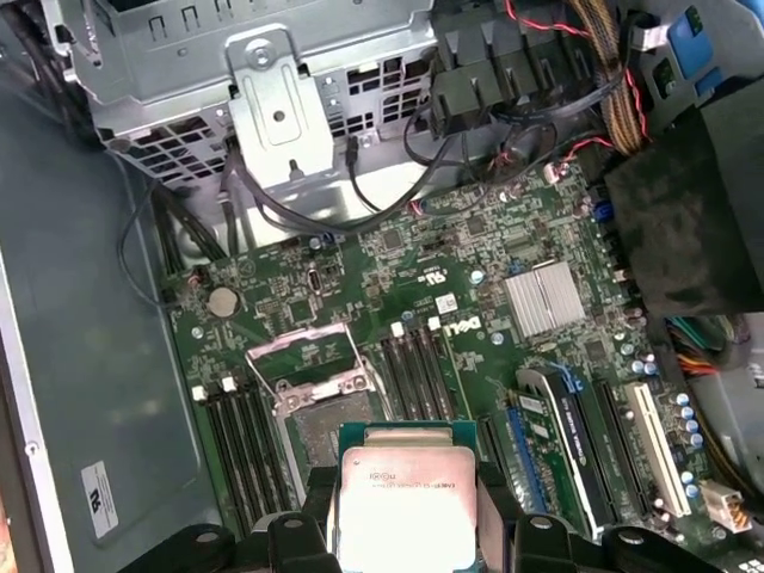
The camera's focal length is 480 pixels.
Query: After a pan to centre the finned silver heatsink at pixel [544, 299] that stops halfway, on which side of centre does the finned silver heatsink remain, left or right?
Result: right
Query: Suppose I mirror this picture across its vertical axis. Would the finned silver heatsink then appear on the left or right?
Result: left
